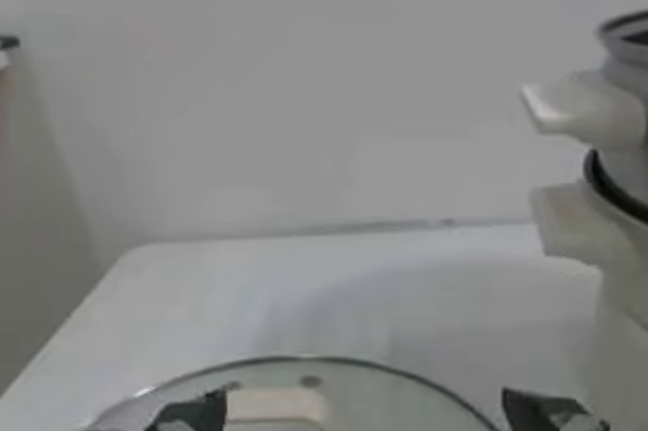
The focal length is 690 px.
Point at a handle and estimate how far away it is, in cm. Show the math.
Location: (588, 110)
Edge pixels: (527, 109), (642, 109)
Size in the image = 642 - 527 = 115 px
True size ≈ 5.0 cm
Distance = focal length · true size / size in the image = 690 · 5.0 / 115 = 30.0 cm
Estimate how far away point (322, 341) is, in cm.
52.0
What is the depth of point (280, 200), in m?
0.717
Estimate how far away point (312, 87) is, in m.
0.670
